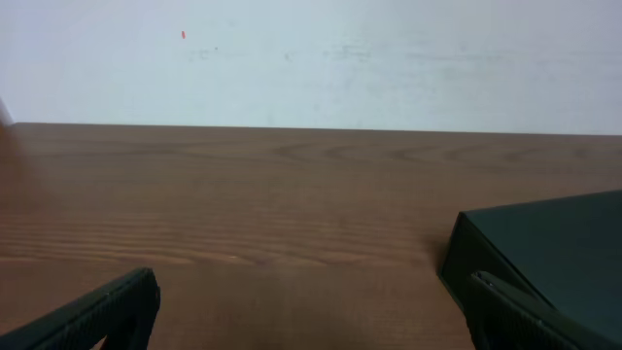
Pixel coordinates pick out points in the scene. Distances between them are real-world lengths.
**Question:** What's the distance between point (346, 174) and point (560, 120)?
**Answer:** 0.469 meters.

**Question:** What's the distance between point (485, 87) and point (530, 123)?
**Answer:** 0.132 meters.

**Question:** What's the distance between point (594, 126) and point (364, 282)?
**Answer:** 0.633 meters.

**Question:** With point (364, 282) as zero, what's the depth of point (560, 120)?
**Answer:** 0.309 meters.

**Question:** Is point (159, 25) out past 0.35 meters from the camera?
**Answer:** Yes.

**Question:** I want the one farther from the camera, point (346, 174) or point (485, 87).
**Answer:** Point (485, 87).

